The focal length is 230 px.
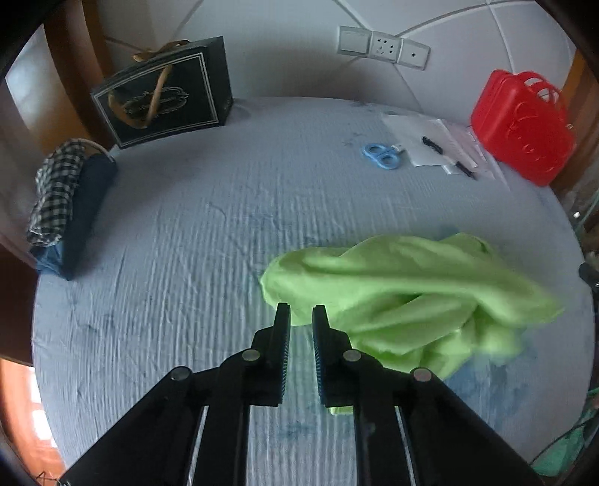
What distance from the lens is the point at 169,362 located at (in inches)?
8.30

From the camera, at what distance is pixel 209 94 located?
0.321 m

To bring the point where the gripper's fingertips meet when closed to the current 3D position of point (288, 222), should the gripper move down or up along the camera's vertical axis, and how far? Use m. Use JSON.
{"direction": "up", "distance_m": 0.071}

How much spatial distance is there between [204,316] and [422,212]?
32.9cm

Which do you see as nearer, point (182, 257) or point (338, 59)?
point (182, 257)

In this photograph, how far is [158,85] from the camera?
0.865 feet

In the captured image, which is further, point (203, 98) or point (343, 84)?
point (343, 84)

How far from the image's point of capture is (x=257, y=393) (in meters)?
0.066

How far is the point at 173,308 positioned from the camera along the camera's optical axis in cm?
23.9

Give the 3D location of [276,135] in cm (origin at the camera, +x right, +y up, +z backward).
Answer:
(-3.7, 20.8, -37.0)

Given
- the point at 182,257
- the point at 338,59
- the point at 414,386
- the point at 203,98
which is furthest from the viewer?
the point at 338,59

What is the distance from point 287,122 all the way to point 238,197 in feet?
0.655

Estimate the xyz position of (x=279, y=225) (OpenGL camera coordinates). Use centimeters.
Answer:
(-2.2, 3.3, -28.8)

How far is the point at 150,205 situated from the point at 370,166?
35.8 centimetres

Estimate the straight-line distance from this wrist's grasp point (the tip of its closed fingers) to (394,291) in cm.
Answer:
11.1

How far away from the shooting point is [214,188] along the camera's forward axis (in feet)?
1.037

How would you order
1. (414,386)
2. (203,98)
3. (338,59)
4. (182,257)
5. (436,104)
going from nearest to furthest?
(414,386) < (182,257) < (203,98) < (338,59) < (436,104)

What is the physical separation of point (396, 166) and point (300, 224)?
20.1 cm

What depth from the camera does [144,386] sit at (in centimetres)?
19.4

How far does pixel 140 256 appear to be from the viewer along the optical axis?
267mm

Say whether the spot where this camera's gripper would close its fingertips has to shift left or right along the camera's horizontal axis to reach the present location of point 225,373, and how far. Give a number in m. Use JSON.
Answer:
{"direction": "left", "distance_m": 0.024}

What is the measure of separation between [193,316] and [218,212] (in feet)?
0.465

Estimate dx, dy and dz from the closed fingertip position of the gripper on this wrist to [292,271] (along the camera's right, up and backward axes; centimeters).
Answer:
(-0.4, 1.5, -9.5)

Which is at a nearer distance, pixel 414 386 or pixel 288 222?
pixel 414 386

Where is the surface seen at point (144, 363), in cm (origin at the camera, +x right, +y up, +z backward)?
(-18.3, -13.4, -20.7)

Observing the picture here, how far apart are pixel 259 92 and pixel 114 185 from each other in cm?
41.2

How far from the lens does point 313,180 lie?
0.322 meters
